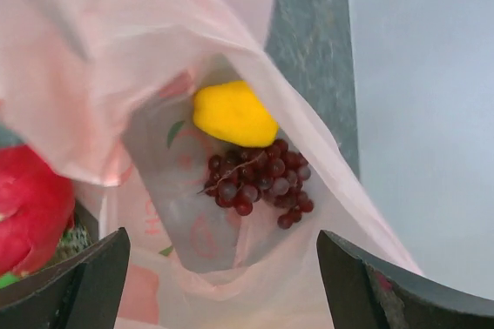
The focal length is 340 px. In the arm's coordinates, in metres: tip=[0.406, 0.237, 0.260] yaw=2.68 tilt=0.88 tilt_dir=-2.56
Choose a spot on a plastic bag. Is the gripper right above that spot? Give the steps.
Plastic bag: pixel (91, 70)
Where the gripper would land: (104, 187)
Offset right in the image ~ -0.040 m
Offset up in the image ~ 0.078 m
Image right, in the arm's axes = (cos(yaw), sin(yaw)) = (cos(2.68), sin(2.68)) = (-0.895, 0.445)
Image up, in the arm's axes = (-sin(yaw), cos(yaw)) = (-0.445, -0.895)
Move = offset right * image right + offset up * image up = -0.040 * (-0.895, 0.445) + 0.078 * (-0.445, -0.895) = (0.001, -0.088) m
Goal = tip + move = (0.406, 0.237) + (0.001, -0.088) = (0.407, 0.149) m
Distance to move = sqrt(0.001**2 + (-0.088)**2) = 0.088 m
Lined up (within 0.02 m)? 0.088 >= 0.02, so no
